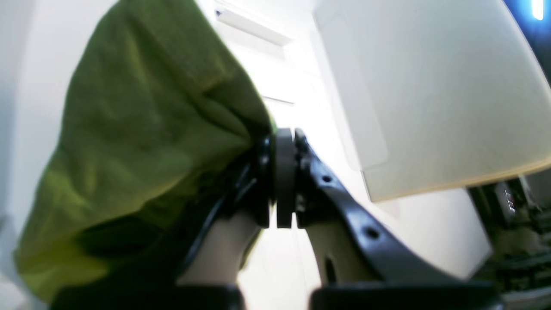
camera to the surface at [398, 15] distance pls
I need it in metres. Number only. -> 0.651
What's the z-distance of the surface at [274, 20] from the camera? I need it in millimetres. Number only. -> 703
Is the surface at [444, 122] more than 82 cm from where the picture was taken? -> no
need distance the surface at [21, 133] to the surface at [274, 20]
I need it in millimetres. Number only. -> 643
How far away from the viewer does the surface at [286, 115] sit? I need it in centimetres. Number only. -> 59.9
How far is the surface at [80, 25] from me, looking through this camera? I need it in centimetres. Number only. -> 37.3
